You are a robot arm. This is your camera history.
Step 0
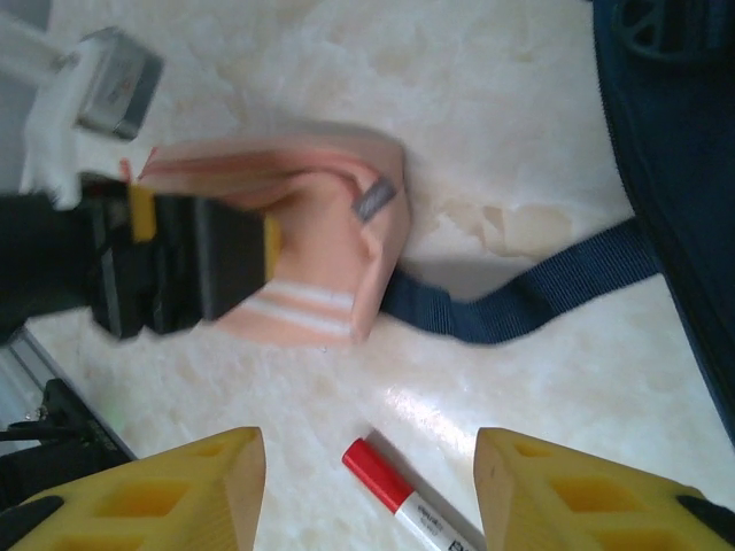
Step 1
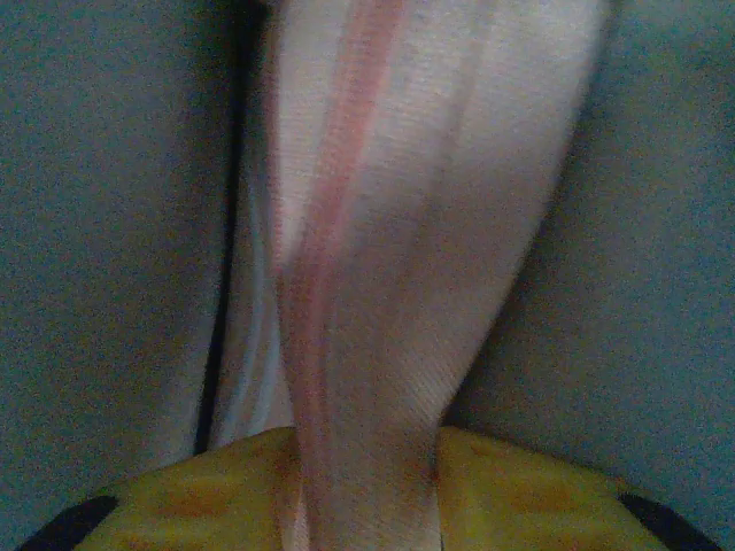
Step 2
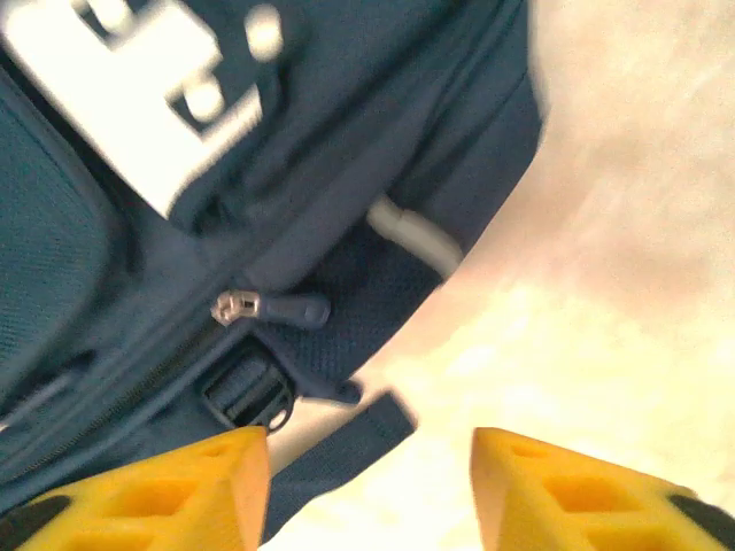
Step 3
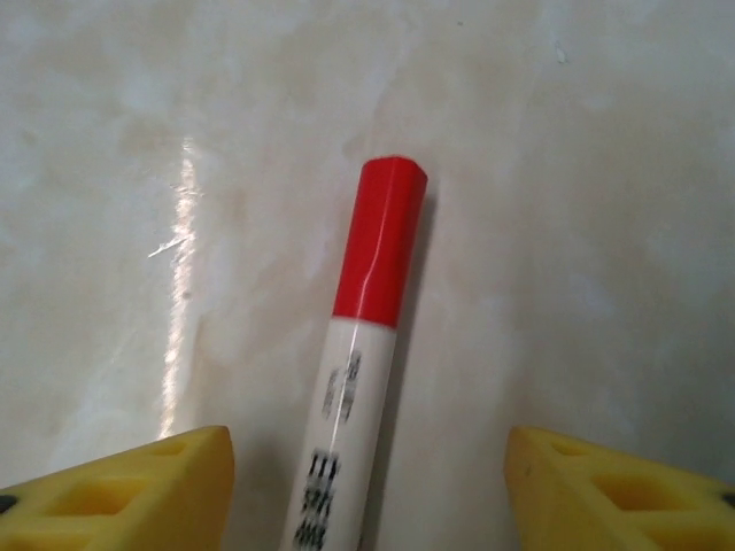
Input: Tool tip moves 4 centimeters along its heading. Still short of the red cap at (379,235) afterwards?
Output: no
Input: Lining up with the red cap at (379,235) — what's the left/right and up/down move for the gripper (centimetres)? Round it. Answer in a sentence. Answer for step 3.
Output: Move the gripper 0 centimeters to the right and 4 centimeters up.
